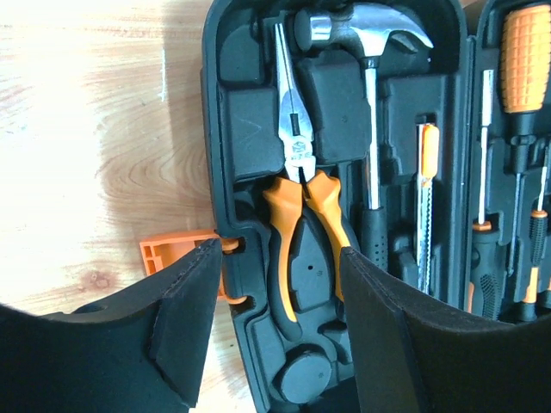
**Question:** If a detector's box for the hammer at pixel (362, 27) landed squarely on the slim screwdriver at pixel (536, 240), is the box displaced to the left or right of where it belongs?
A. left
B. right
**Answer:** B. right

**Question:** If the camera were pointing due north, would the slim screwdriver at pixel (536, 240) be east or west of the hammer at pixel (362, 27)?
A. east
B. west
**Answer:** A. east

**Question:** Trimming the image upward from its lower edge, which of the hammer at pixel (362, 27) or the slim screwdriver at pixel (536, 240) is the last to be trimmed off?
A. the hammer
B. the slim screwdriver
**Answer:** A. the hammer

